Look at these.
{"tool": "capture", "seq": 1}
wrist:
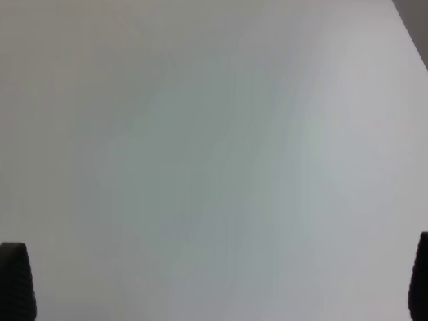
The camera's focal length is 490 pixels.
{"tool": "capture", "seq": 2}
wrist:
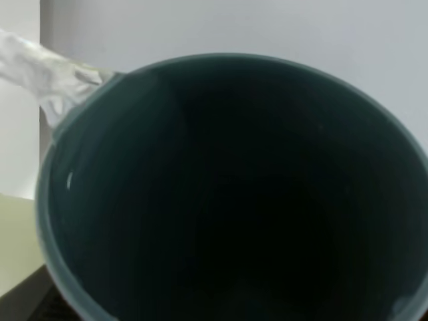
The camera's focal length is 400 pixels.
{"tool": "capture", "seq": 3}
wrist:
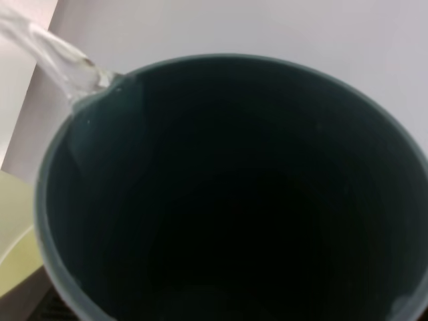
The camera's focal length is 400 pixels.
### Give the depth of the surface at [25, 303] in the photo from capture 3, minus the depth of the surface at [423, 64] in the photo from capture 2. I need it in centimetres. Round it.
-24

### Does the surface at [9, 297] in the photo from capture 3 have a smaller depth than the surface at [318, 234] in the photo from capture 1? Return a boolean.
true

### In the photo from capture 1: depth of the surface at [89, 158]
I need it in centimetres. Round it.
41

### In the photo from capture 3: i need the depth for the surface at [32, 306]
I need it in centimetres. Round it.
9

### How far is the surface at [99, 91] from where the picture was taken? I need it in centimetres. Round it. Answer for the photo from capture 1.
46

